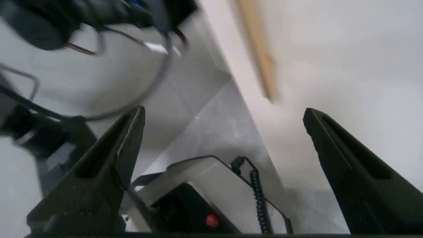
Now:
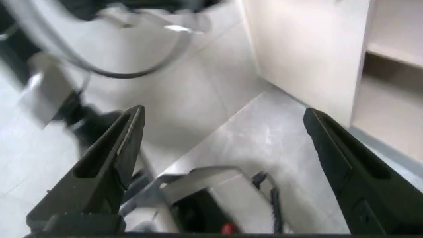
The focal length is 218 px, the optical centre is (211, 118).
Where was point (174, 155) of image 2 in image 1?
[149, 156]
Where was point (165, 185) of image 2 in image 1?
[142, 187]
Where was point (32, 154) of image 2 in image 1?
out of view
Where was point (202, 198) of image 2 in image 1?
[184, 191]
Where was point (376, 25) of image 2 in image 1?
out of view
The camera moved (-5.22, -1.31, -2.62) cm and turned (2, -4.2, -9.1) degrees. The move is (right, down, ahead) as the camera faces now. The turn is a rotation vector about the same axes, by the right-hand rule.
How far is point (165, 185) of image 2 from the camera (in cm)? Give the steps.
Same point in image 1: (142, 187)
Lens distortion: small
With the camera's turn undone = (142, 187) rotated by (-2, 4.2, 9.1) degrees = (148, 183)
Parallax in x = 148 - 165 = -17 px
Pixels from centre = 148 - 211 = -63 px
Depth = (focal length × move right - pixels from centre × move ahead) / parallax = (218 × (-5.22) - (-63) × (-2.62)) / (-17) = (-1137.96 - 165.06) / (-17) = -1303.02 / (-17) = 76.6 cm
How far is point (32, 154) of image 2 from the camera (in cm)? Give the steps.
Same point in image 1: out of view, so can't triangulate
Estimated depth ≈ 70.8 cm
